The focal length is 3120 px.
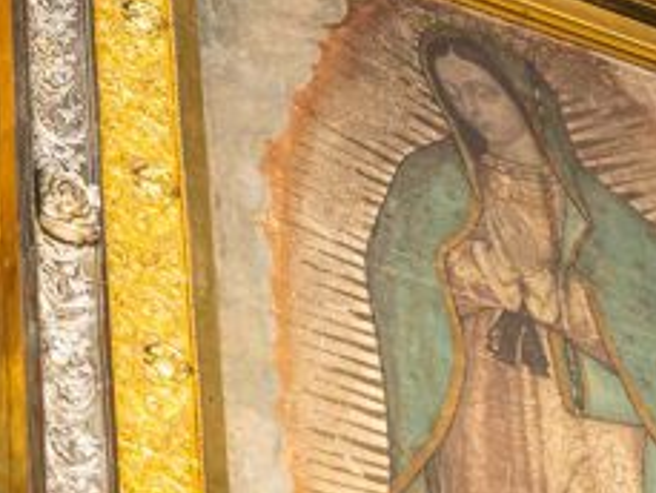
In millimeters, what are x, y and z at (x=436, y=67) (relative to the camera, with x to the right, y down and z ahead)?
(147, -242, 4213)

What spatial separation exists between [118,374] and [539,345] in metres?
0.67

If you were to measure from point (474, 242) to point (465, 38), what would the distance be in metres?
0.38

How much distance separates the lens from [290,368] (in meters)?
3.73

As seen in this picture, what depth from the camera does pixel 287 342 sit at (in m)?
3.76

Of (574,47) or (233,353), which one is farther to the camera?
(574,47)

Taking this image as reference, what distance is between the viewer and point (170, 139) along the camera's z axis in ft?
12.5

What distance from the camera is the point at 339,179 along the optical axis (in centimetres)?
397

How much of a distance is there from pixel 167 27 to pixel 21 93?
282 millimetres

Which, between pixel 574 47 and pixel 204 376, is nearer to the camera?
pixel 204 376

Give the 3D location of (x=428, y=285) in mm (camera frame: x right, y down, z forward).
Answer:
(127, 49, 3941)

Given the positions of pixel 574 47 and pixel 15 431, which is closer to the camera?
pixel 15 431

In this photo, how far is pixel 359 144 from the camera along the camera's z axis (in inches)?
159

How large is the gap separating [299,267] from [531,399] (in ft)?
1.12

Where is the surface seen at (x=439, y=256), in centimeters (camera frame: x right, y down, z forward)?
(14, 1, 398)

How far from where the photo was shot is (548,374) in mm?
3961

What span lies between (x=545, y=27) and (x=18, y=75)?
3.09 feet

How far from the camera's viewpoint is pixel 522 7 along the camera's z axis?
438 centimetres

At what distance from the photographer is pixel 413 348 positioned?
12.7 ft

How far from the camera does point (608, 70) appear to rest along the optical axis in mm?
4398

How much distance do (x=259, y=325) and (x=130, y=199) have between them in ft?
0.71
